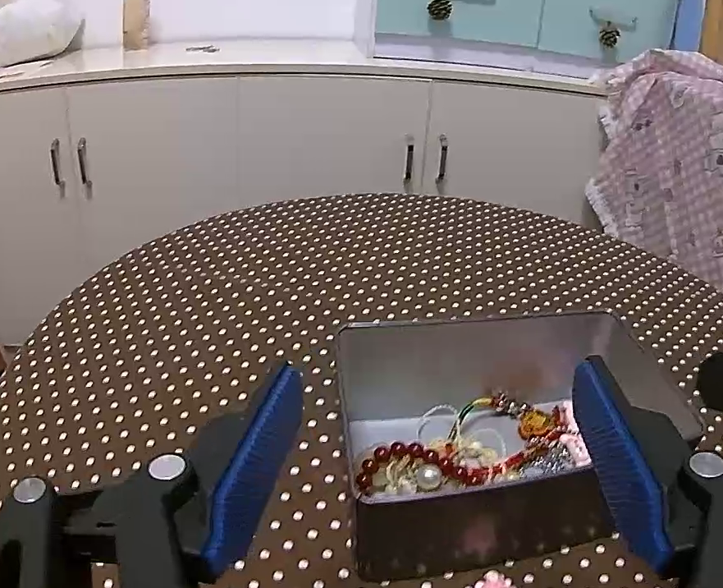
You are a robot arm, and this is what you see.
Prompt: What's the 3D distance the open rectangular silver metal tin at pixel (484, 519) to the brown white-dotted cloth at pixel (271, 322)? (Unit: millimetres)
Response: 207

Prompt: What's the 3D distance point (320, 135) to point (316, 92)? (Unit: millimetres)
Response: 85

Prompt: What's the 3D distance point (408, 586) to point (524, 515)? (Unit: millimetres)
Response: 60

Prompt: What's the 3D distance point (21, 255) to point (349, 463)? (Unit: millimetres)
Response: 1190

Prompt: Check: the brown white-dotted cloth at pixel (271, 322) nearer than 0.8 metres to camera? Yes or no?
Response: yes

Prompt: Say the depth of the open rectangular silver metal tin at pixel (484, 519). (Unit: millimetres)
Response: 165

